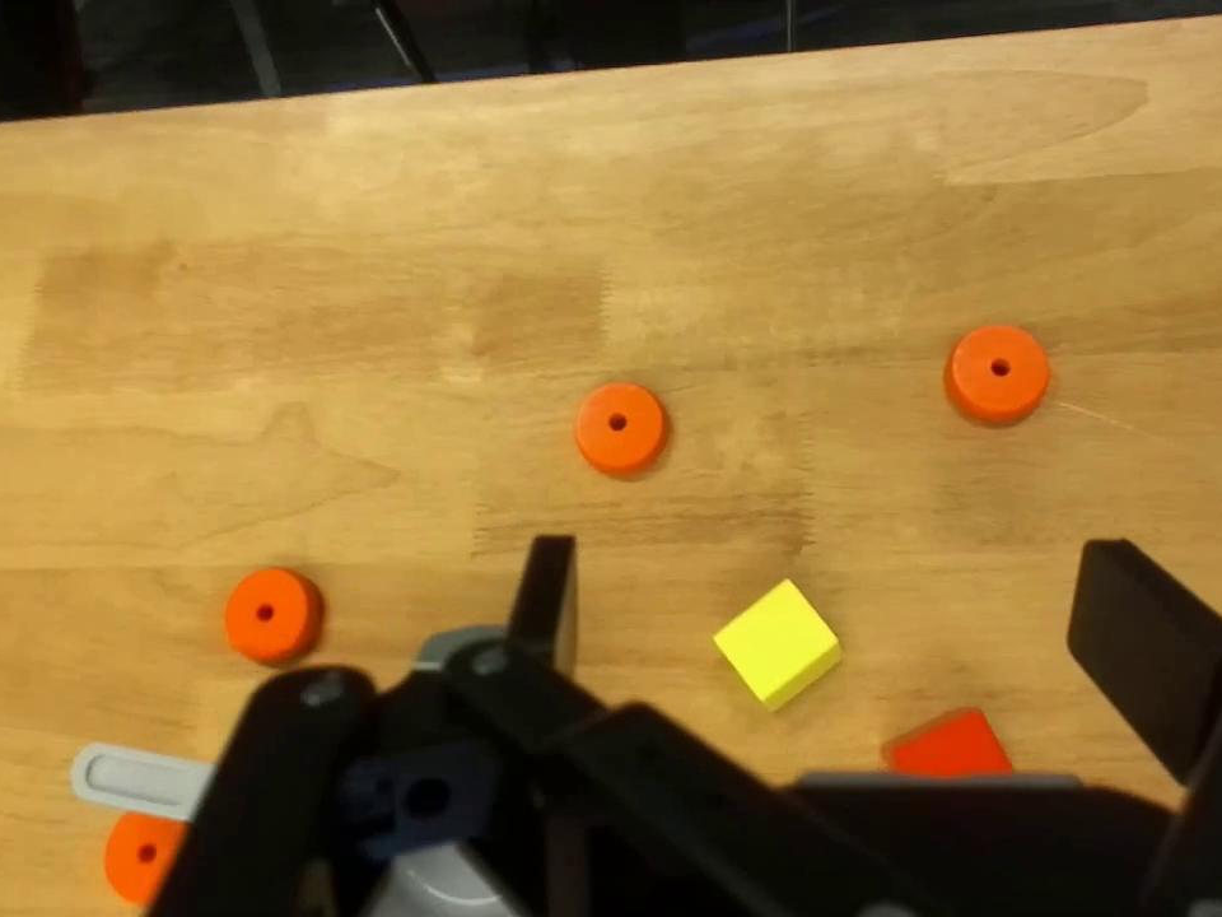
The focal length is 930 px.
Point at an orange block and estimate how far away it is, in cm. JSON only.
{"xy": [947, 749], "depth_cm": 30.2}
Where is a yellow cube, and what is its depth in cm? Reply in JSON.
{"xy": [778, 641], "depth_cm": 32.2}
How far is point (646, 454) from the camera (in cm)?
36.4
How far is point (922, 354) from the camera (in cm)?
37.0
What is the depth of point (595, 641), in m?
0.360
